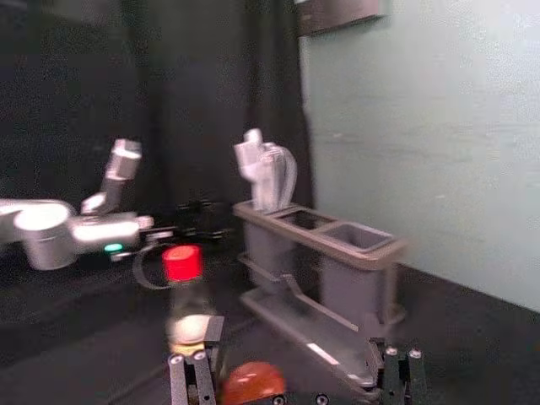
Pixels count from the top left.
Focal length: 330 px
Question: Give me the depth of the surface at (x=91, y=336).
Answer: ~47.5 centimeters

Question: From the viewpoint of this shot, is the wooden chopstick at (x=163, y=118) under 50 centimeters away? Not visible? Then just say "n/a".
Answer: n/a

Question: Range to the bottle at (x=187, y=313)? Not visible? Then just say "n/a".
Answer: ~32.5 centimeters

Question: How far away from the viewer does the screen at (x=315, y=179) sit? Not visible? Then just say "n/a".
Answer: n/a

